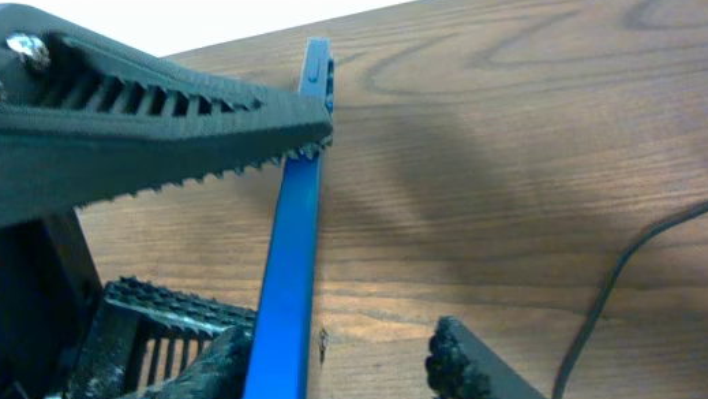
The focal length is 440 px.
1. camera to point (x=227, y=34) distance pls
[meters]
0.500
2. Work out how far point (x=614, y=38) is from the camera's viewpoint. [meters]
0.409
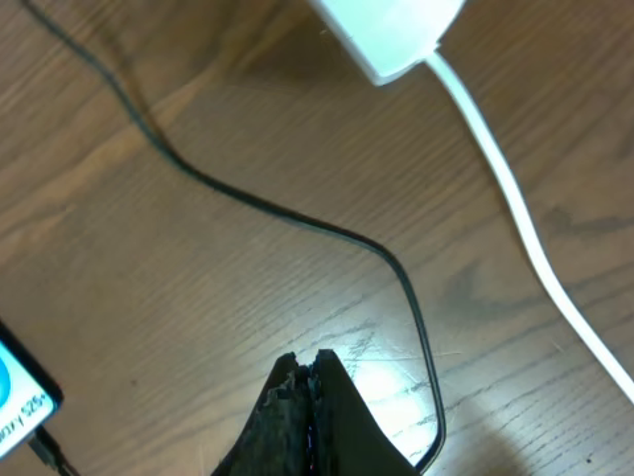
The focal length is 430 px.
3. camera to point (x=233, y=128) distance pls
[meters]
0.270
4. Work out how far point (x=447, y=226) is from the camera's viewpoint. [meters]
0.269
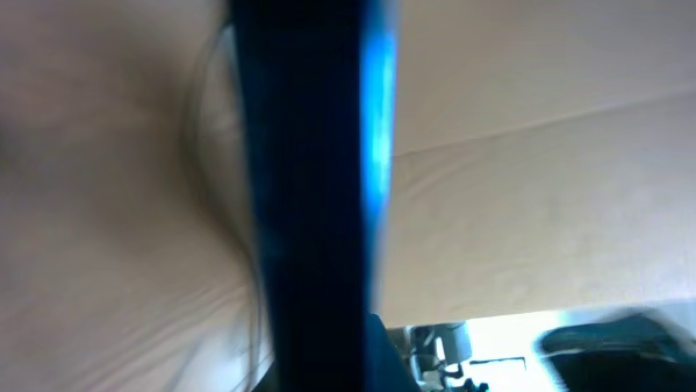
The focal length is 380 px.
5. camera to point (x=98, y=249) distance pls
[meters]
0.246
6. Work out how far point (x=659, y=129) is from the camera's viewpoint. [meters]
0.709
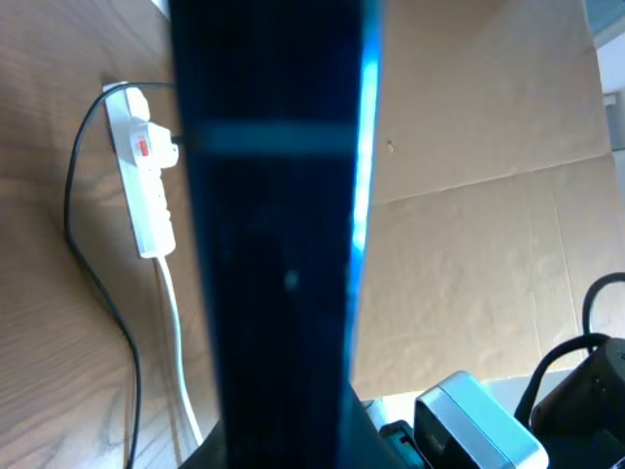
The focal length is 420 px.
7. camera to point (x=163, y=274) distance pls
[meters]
0.535
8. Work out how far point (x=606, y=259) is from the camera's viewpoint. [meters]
0.815
